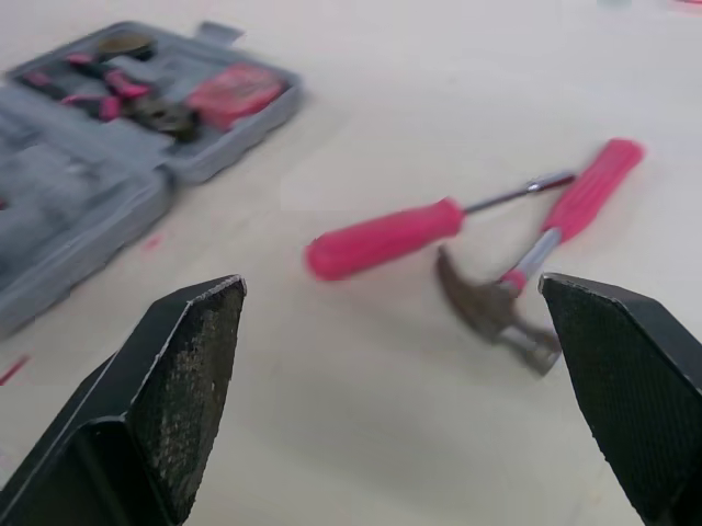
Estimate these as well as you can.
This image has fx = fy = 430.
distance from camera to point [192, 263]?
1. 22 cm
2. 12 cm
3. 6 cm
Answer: 1. 22 cm
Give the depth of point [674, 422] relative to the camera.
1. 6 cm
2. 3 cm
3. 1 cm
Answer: 1. 6 cm
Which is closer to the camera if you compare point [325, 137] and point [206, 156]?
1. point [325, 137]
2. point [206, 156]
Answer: 2. point [206, 156]
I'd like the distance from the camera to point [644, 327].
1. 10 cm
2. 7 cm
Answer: 2. 7 cm
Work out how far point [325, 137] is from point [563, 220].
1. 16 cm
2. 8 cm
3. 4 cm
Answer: 1. 16 cm
